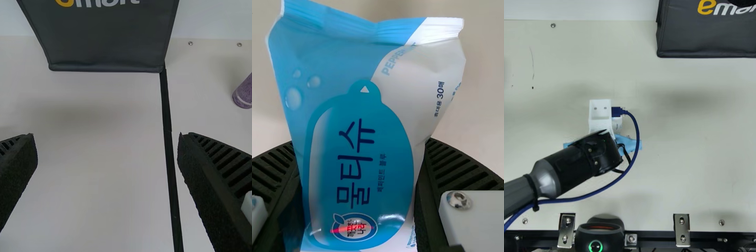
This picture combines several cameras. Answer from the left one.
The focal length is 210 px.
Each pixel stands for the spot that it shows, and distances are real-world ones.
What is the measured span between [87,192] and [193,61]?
1.420ft

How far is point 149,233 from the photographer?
38.8 cm

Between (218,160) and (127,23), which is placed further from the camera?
(127,23)

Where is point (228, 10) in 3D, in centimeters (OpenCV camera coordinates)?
(25.9, -29.4, 52.3)

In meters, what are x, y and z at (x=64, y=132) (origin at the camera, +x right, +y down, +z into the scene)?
(-0.140, 0.015, 0.466)

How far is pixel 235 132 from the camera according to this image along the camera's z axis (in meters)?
0.48

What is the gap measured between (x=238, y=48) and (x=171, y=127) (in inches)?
13.03

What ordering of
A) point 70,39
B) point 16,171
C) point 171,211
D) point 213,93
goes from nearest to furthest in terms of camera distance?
point 16,171 < point 171,211 < point 70,39 < point 213,93

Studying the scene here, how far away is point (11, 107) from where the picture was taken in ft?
1.60

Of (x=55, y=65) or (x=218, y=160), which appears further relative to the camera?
(x=55, y=65)

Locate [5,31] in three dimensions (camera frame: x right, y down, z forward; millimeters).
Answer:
(-340, -268, 570)

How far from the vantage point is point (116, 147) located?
1.494 ft

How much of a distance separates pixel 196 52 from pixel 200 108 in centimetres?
17.9

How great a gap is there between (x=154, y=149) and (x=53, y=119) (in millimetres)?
242

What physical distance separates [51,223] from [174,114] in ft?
1.15

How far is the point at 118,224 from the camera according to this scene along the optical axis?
0.39 metres

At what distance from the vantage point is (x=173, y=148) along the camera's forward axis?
1.505 ft

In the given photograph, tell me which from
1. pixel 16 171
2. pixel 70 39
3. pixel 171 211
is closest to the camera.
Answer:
pixel 16 171

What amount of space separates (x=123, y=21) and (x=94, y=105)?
19.5cm

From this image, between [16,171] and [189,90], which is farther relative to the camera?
[189,90]

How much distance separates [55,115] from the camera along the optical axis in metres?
0.48

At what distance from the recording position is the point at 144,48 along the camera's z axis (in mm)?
473

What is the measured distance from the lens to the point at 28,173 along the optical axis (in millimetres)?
102
